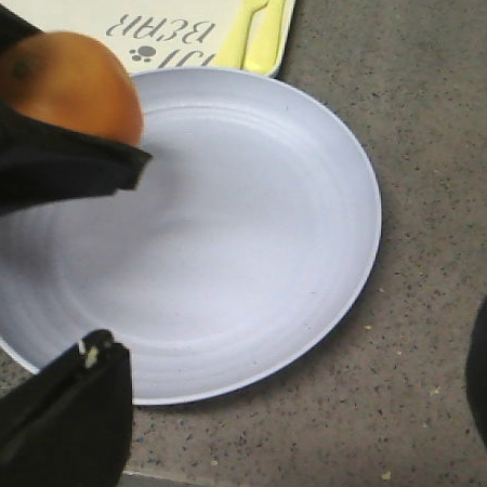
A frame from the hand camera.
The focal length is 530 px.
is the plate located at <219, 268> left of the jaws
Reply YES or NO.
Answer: YES
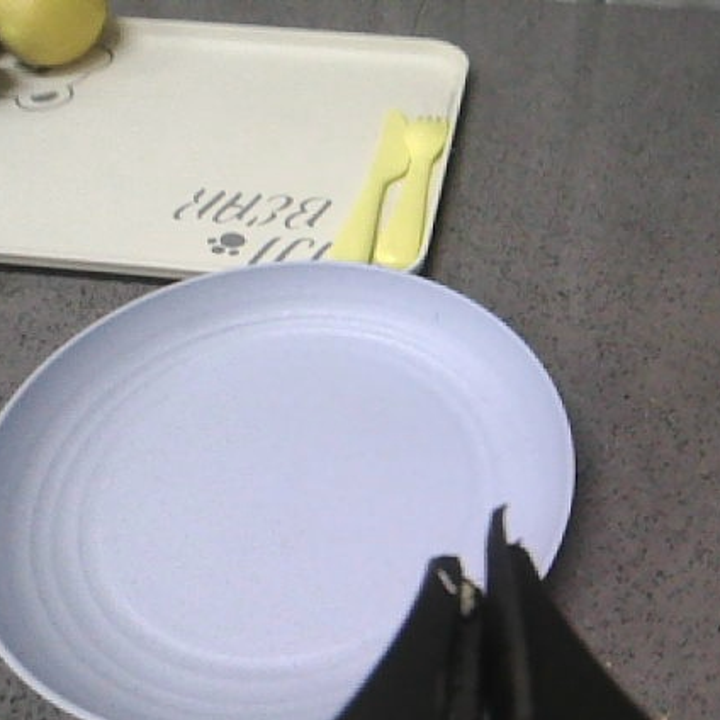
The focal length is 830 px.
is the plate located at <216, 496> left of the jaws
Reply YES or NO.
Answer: YES
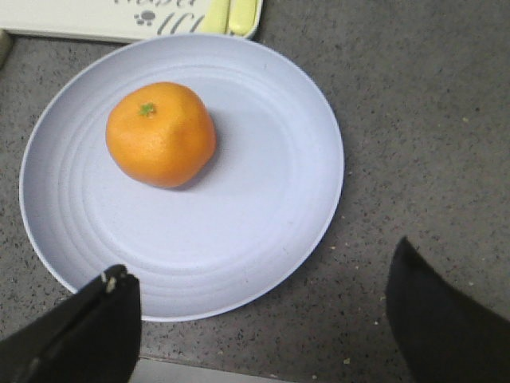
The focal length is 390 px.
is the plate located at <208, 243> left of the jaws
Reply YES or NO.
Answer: YES
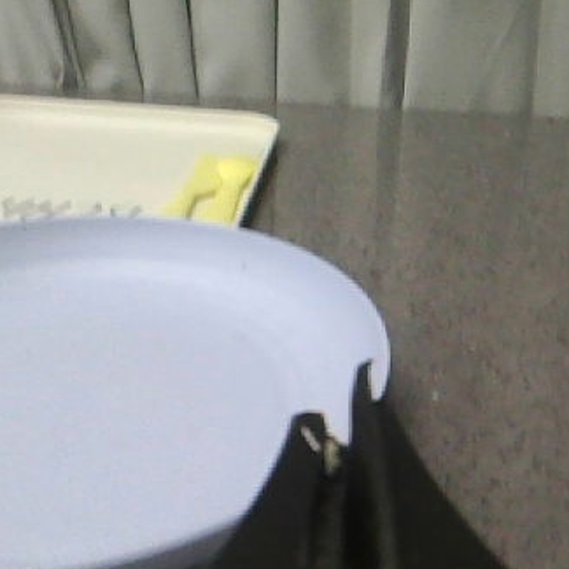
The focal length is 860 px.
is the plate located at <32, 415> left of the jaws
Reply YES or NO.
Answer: YES
